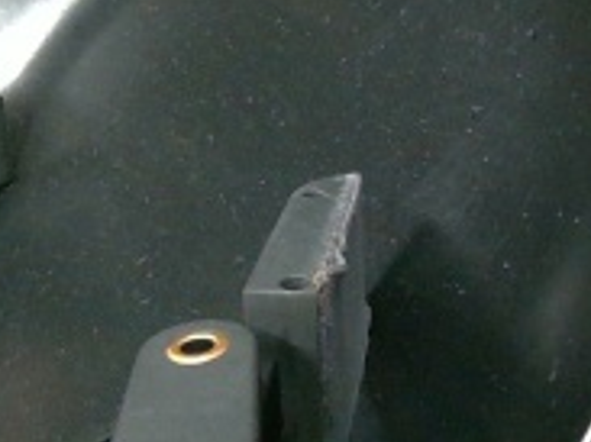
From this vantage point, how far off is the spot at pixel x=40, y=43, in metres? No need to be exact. About 0.23 m.
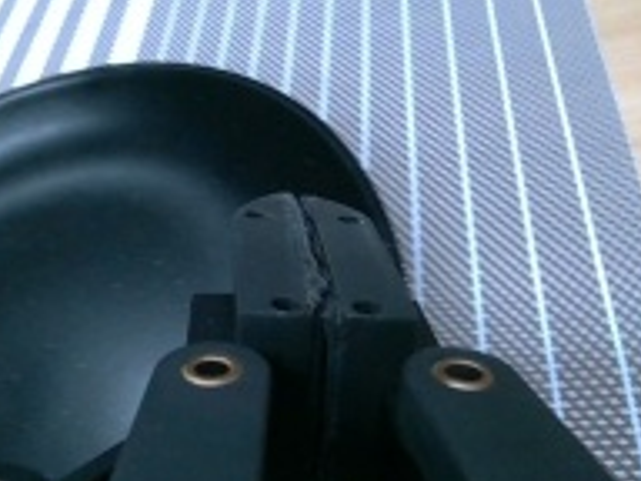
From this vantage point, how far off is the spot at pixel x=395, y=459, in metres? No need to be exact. About 0.08 m.
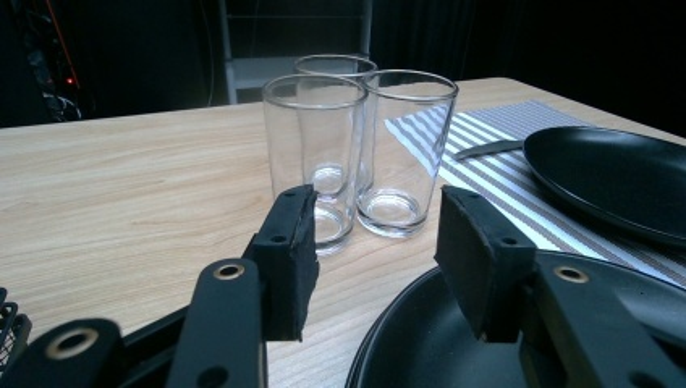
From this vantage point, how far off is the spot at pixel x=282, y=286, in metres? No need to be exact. About 0.08 m.
